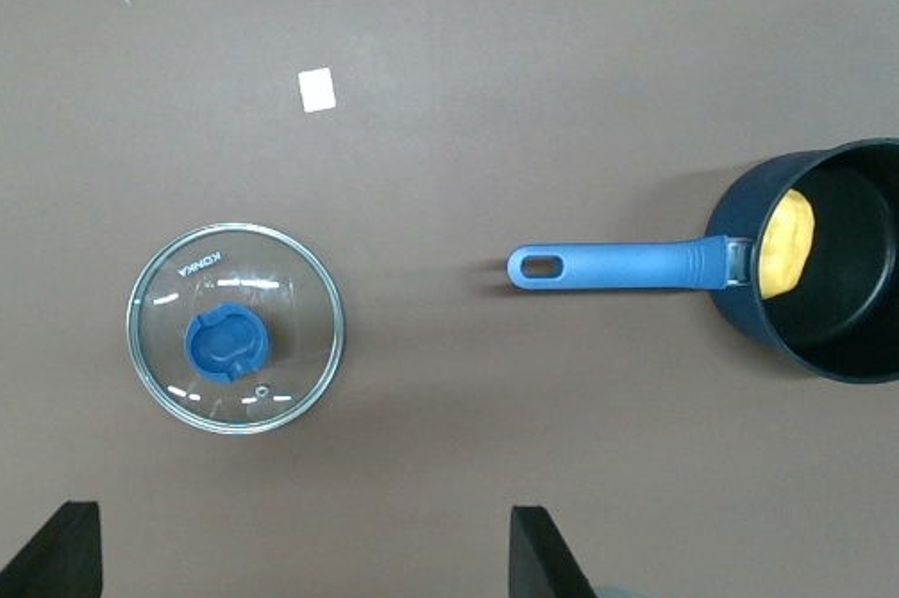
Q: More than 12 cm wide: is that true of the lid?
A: yes
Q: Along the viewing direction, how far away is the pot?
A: roughly 54.4 cm
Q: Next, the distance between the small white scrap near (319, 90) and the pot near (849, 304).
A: roughly 45.2 cm
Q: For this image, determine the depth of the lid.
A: roughly 50.5 cm
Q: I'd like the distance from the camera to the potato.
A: roughly 50.5 cm
